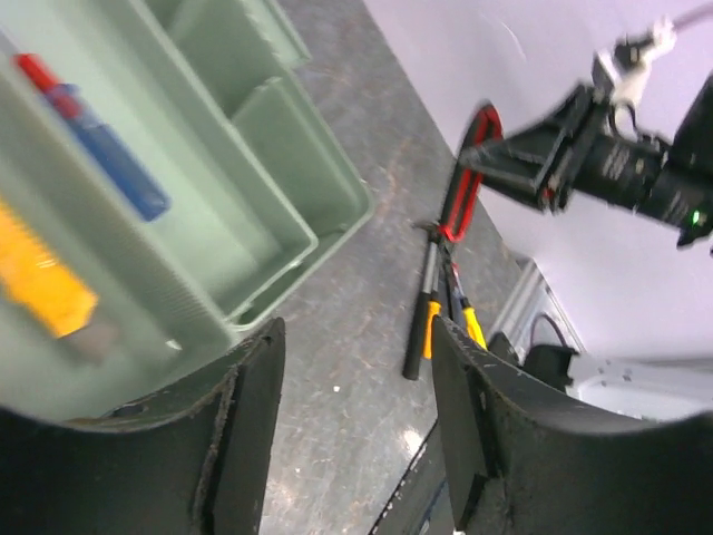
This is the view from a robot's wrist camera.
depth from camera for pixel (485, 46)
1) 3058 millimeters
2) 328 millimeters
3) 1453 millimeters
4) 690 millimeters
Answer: 4) 690 millimeters
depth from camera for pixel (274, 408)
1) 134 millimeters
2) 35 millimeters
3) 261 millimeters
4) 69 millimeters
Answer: 1) 134 millimeters
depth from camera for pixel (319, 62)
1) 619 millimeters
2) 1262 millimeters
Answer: 1) 619 millimeters
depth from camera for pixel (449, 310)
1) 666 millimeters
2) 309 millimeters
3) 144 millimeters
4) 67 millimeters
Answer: 1) 666 millimeters
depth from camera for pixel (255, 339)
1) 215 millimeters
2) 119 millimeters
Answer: 2) 119 millimeters
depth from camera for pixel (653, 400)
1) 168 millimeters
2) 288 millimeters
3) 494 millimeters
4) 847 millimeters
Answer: 3) 494 millimeters
